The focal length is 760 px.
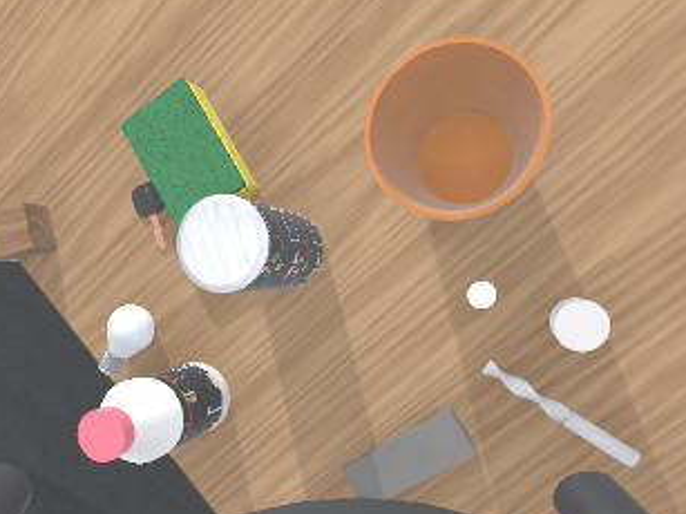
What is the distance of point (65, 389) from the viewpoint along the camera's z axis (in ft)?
3.71

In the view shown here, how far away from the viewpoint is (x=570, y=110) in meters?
0.50

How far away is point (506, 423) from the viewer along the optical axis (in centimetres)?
50.1

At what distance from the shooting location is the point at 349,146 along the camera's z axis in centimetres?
52.6

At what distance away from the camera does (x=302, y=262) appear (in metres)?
0.48

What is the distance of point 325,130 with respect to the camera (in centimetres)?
53.0

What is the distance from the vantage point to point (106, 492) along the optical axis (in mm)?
1021

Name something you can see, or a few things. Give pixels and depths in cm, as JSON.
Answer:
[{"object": "cylinder", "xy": [579, 325], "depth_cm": 45.0}, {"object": "sponge", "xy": [186, 150], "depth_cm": 51.4}, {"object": "cup", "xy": [456, 128], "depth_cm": 50.8}, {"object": "can", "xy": [246, 246], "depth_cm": 39.9}, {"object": "cap", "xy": [481, 293], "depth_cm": 47.8}, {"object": "bottle", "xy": [155, 414], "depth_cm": 43.3}]

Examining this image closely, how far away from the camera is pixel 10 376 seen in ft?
3.40
